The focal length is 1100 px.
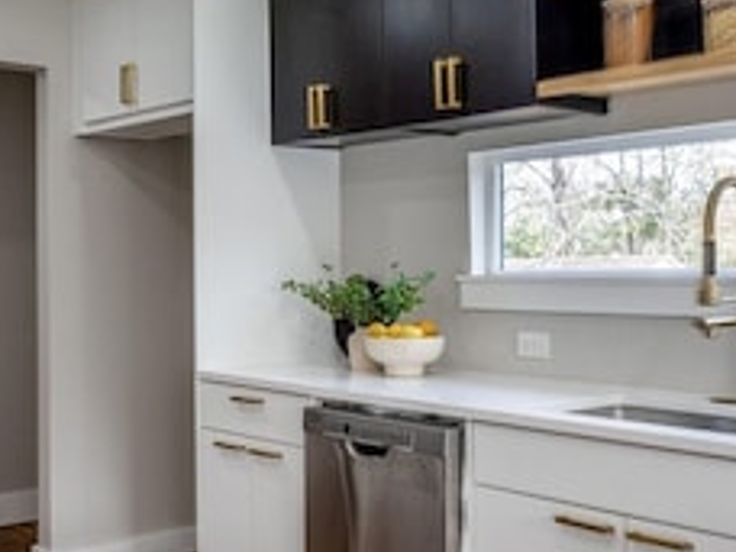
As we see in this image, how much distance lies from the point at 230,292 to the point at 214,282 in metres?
0.07

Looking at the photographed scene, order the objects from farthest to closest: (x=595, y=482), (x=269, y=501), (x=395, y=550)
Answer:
1. (x=269, y=501)
2. (x=395, y=550)
3. (x=595, y=482)

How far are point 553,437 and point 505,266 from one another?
1.14 meters

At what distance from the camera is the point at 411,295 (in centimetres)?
365

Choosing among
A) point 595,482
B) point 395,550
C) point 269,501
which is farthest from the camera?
point 269,501

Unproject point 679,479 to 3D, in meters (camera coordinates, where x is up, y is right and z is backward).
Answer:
(-0.43, 0.65, -2.31)

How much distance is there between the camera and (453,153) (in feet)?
12.2

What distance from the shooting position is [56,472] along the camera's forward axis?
14.5 feet

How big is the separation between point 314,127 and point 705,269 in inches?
58.2

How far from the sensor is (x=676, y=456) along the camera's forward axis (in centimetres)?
232

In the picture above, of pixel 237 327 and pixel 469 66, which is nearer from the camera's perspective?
pixel 469 66

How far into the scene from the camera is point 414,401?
295 cm

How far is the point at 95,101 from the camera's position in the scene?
14.3ft

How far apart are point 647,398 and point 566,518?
2.10 feet

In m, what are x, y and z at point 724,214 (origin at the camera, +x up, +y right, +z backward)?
(0.17, 0.98, -3.02)

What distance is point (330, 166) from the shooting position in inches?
164

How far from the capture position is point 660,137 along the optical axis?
125 inches

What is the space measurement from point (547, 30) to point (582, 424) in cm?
117

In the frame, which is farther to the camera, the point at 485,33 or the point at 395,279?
the point at 395,279

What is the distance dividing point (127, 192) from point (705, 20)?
2675mm

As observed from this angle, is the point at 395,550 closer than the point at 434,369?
Yes

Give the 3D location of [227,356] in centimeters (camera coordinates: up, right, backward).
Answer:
(-29, -50, -389)

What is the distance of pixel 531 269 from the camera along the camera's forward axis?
3.57 meters
